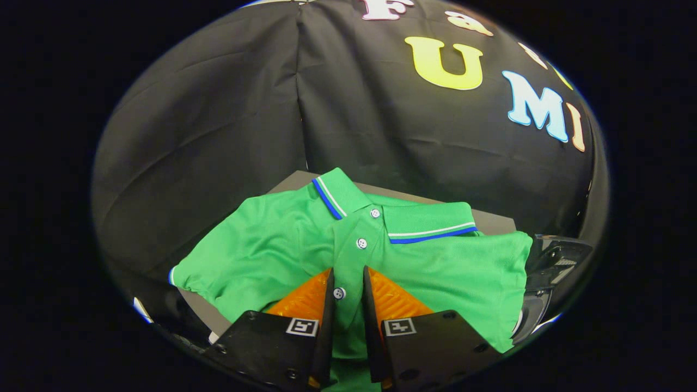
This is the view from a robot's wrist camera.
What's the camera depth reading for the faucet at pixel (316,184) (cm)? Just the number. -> No faucet visible
What's the depth to the green polo shirt at pixel (447,272) (cm)? Just the number. -> 12.7
